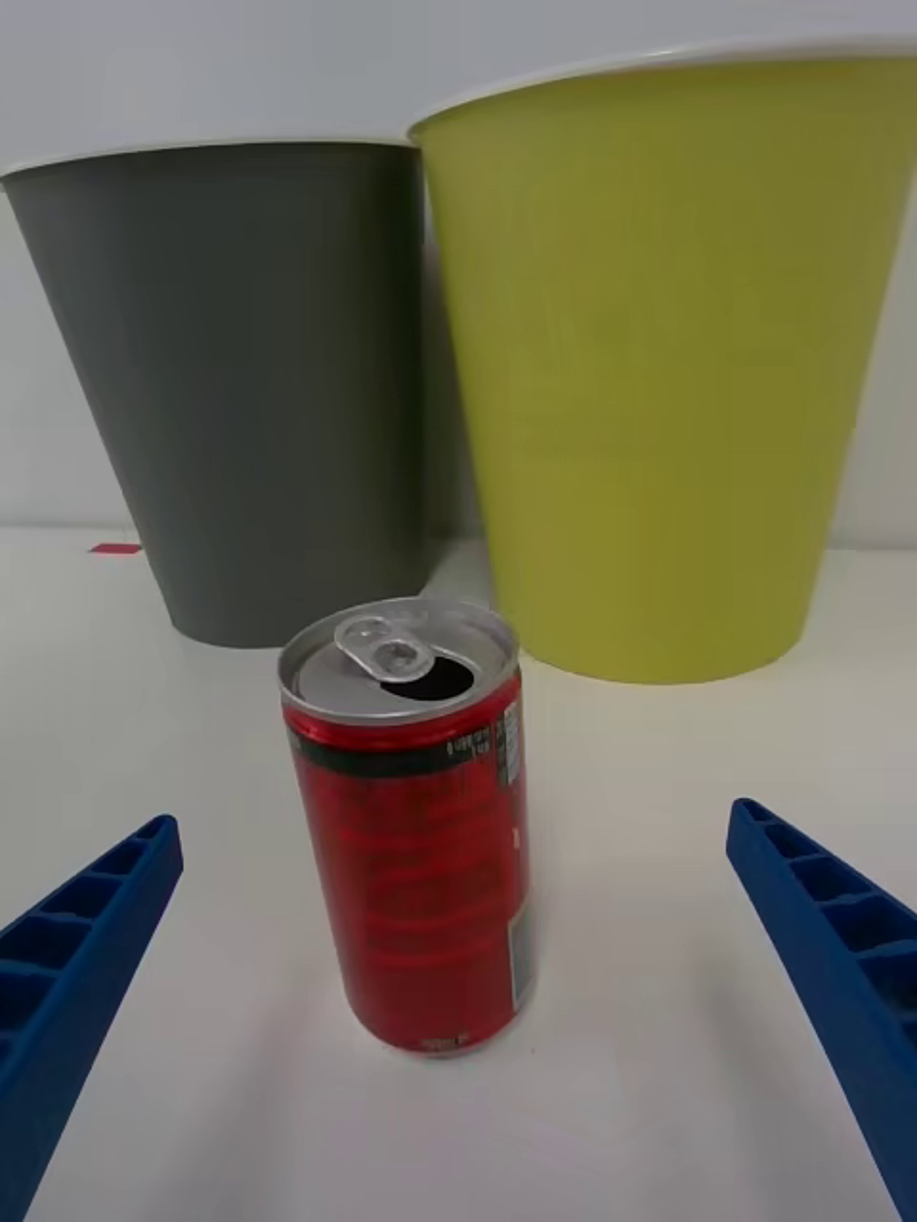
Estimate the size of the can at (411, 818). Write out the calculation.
Actual span ≈ 11.1 cm
Opposite edges: (393, 600), (431, 1055)
Apparent span = sqrt((431 - 393)^2 + (1055 - 600)^2) = 457 px
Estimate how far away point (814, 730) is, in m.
0.30
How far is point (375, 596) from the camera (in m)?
0.41
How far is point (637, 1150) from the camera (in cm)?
16.3
